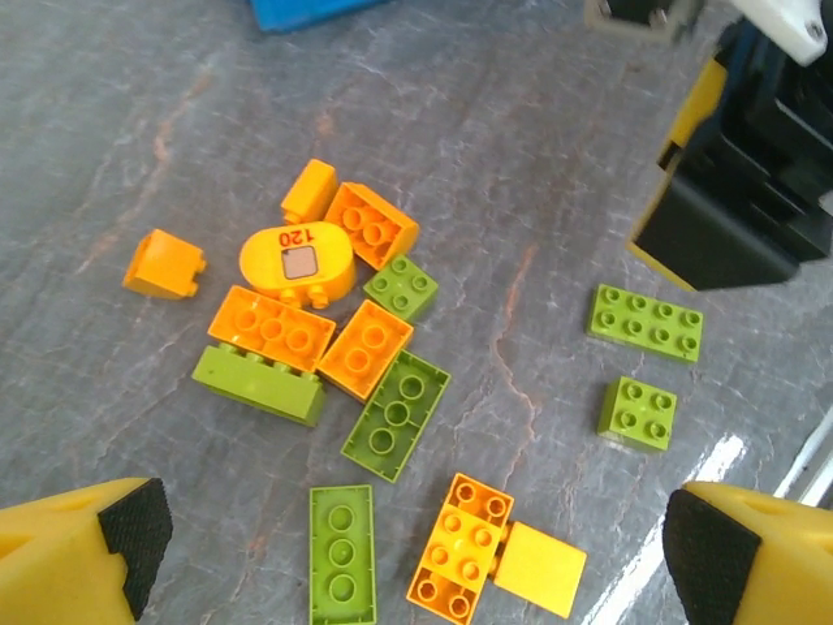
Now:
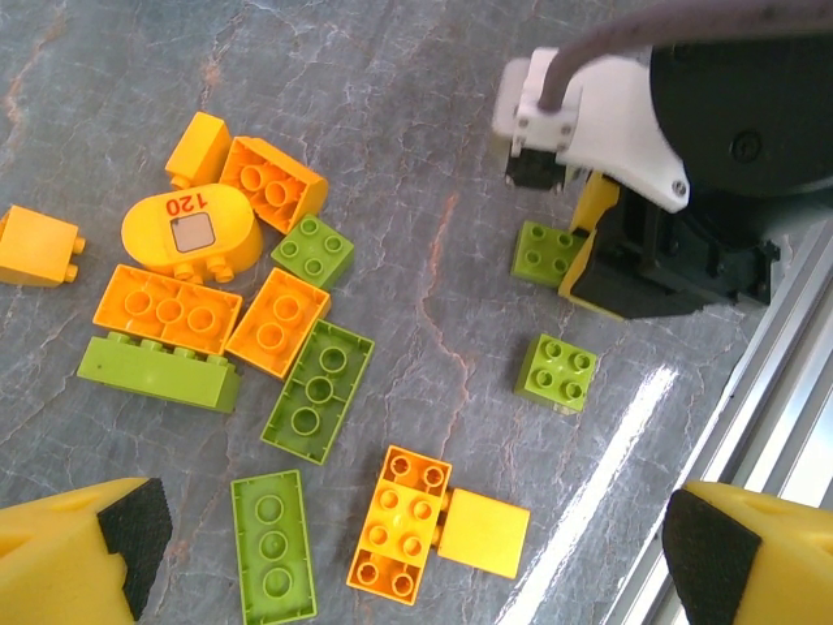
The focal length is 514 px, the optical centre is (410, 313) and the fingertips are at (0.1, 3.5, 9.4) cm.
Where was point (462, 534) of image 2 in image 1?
[519, 567]
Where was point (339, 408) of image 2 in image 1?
[413, 432]
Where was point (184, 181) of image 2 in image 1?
[295, 217]
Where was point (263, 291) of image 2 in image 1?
[354, 319]
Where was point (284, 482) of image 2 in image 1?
[357, 495]
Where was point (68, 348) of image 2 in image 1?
[181, 353]
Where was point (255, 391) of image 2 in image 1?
[337, 409]
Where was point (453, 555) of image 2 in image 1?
[508, 586]
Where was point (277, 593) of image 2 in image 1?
[342, 597]
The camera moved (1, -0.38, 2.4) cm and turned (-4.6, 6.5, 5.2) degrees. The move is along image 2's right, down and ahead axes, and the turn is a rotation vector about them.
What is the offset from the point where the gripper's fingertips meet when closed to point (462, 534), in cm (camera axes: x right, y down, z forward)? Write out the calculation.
In image 1: (519, 567)
Lens distortion: small
Corrected for the turn = (519, 567) rotated by (4.6, -6.5, -5.2) degrees = (476, 506)
Shift in y = 506 - 534 = -28 px
Pixels from centre = 506 - 313 = 193 px
Depth = (focal length × move down - pixels from centre × move ahead) / shift = (514 × (-0.38) - 193 × 2.4) / (-28) = (-195.32 - 463.2) / (-28) = -658.52 / (-28) = 23.5 cm
Right of the camera = (x - centre x) × depth / focal length = (462 - 410) × 23.5 / 514 = 2.4 cm
Down from the camera = (y - centre y) × depth / focal length = (534 - 313) × 23.5 / 514 = 10.1 cm
Offset = (right, down, depth) - fingertips = (2.4, 10.1, 23.5) - (0.1, 3.5, 9.4) = (2.3, 6.6, 14.1) cm
Is that point where the fingertips would close? no
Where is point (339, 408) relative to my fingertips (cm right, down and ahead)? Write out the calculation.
In image 1: (413, 432)
Lens distortion: small
Corrected for the turn = (413, 432) rotated by (4.6, -6.5, -5.2) degrees = (364, 392)
Shift in x = 364 - 339 = 25 px
Pixels from centre = 364 - 410 = -46 px
Depth = (focal length × move right - pixels from centre × move ahead) / shift = (514 × 1 - (-46) × 2.4) / 25 = (514 - (-110.4)) / 25 = 624.4 / 25 = 25.0 cm
Right of the camera = (x - centre x) × depth / focal length = (339 - 410) × 25.0 / 514 = -3.5 cm
Down from the camera = (y - centre y) × depth / focal length = (408 - 313) × 25.0 / 514 = 4.6 cm
Offset = (right, down, depth) - fingertips = (-3.5, 4.6, 25.0) - (0.1, 3.5, 9.4) = (-3.6, 1.1, 15.6) cm
Is that point where the fingertips would close? no
